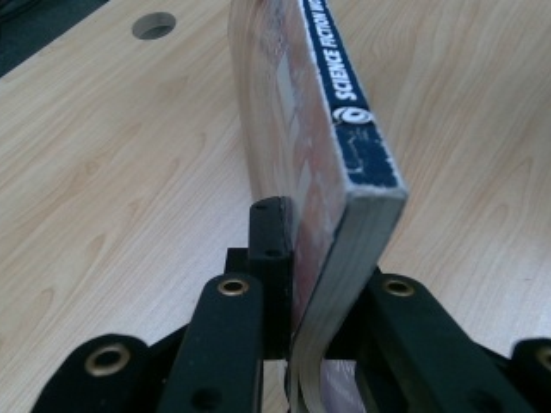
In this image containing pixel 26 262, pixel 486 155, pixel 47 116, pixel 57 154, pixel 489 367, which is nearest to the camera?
pixel 489 367

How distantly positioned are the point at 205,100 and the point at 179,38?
101 millimetres

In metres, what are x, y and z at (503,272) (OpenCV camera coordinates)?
(0.144, 0.042, 0.243)

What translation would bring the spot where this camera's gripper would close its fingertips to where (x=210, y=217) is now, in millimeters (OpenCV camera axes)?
(-52, 1, 162)

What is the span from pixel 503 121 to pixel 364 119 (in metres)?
0.30

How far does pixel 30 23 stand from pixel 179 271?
1851mm

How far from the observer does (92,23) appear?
1.354 ft

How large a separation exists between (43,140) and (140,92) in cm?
9.7

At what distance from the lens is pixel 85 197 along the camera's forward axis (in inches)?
11.49

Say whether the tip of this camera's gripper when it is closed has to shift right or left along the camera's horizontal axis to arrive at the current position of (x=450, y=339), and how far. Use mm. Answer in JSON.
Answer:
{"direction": "right", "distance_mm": 24}

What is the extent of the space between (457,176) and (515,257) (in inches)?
2.68

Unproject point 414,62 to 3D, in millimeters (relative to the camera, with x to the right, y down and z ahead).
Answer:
(126, -131, 346)

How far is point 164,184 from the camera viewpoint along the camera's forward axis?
0.964 feet

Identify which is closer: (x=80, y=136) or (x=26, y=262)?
(x=26, y=262)

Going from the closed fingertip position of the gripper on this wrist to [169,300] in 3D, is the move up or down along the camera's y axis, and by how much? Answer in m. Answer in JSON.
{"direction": "down", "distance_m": 0.055}

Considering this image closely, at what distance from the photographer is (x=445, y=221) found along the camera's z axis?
264mm

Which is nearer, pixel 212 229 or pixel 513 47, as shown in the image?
pixel 212 229

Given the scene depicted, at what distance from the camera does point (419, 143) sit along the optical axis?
11.76 inches

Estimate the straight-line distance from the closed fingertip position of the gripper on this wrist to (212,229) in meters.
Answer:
0.17

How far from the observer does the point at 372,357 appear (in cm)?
7.4

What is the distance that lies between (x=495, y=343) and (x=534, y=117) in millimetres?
188

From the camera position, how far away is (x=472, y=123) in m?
0.31

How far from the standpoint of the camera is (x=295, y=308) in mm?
79

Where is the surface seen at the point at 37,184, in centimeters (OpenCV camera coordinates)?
(-20.0, -1.8, 30.1)

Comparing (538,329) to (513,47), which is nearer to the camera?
(538,329)

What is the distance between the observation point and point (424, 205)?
0.889 ft

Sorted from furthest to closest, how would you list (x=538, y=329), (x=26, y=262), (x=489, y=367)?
1. (x=26, y=262)
2. (x=538, y=329)
3. (x=489, y=367)
